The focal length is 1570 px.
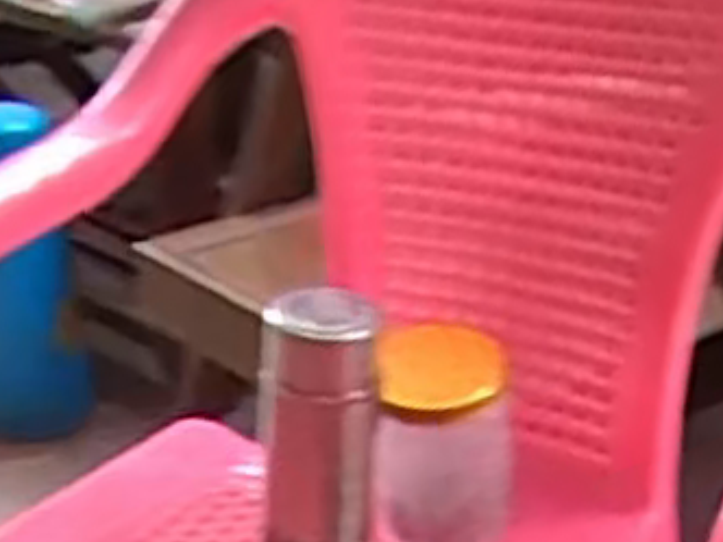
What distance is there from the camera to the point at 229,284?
1272mm

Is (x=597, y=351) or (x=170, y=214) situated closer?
(x=597, y=351)

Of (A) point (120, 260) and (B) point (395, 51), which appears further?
(A) point (120, 260)

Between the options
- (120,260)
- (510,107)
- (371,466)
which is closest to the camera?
(371,466)

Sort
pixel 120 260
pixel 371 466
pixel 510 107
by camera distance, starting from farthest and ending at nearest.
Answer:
pixel 120 260 > pixel 510 107 > pixel 371 466

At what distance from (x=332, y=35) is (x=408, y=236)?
0.13 meters

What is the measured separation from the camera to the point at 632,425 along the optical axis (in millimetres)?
910

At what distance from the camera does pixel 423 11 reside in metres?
0.91

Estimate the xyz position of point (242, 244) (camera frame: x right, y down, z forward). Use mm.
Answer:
(-103, -23, 1351)

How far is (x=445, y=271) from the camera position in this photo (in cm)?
94.9

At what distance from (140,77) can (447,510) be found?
0.34 metres

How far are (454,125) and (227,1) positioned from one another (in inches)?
7.18

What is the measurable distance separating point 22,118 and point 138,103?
62.5 centimetres

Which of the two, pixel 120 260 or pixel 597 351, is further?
pixel 120 260

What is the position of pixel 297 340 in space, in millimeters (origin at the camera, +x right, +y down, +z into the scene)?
(-32, 35, 786)

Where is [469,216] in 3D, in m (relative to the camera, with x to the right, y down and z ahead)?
(0.064, -0.033, 0.941)

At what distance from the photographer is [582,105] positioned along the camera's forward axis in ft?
2.96

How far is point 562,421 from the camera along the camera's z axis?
941 mm

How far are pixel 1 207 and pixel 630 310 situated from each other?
0.36m

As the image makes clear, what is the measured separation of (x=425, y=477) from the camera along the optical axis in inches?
35.23

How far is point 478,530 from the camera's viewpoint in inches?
35.49

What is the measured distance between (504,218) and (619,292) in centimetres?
8.0

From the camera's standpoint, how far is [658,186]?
889mm
